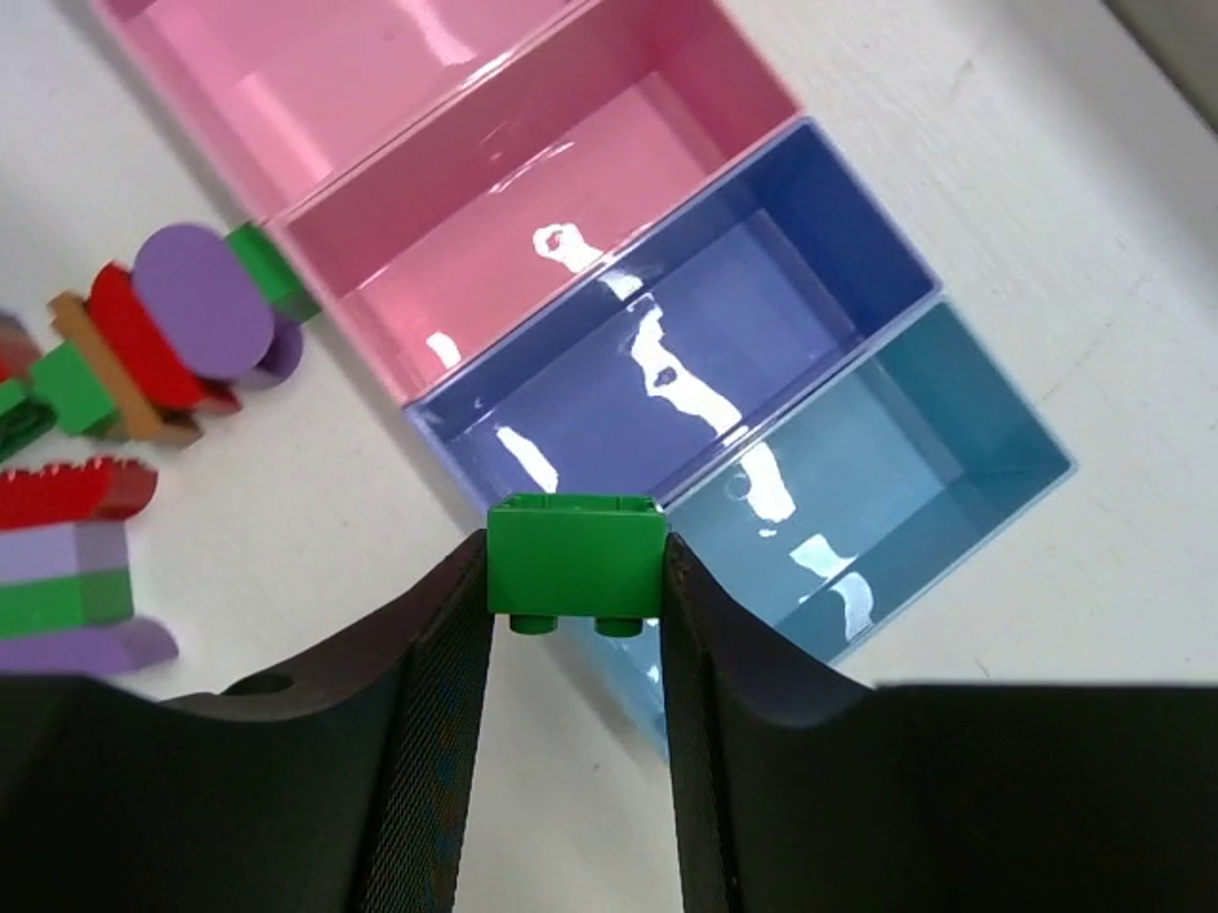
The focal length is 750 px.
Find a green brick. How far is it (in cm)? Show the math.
Location: (568, 556)
Endpoints: (574, 617), (578, 496)
Apparent size = sqrt((578 - 574)^2 + (617 - 496)^2) = 121 px
Real size ≈ 2.2 cm
Depth = focal length * real size / apparent size = 750 * 2.2 / 121 = 13.6 cm
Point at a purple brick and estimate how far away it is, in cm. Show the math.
Location: (65, 550)
Endpoints: (58, 526), (65, 575)
Apparent size = sqrt((65 - 58)^2 + (575 - 526)^2) = 49 px
Real size ≈ 1.8 cm
Depth = focal length * real size / apparent size = 750 * 1.8 / 49 = 27.6 cm
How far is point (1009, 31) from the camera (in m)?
0.33
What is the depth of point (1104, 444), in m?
0.32
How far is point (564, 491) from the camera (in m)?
0.31
